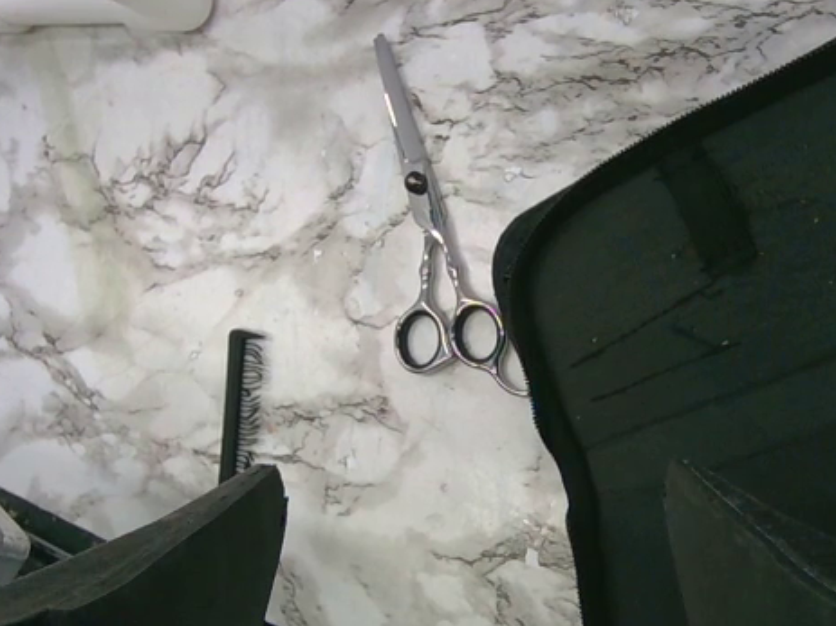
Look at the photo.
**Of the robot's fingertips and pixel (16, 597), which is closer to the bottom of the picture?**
pixel (16, 597)

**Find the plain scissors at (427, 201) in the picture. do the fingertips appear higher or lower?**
lower

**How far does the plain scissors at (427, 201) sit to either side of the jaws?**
left by 2.3 cm

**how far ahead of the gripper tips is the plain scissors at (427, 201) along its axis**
16.2 cm

